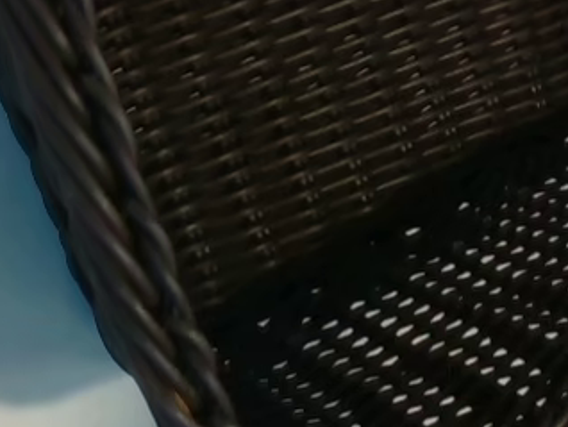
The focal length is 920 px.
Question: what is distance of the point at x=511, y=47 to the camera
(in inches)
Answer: approx. 9.8 inches

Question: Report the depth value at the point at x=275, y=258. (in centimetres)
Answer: approx. 21.5 centimetres

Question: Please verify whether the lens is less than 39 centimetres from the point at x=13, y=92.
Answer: yes

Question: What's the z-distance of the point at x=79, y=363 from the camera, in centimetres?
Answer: approx. 20.3 centimetres

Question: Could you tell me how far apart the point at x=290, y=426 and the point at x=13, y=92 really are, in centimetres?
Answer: approx. 8.6 centimetres

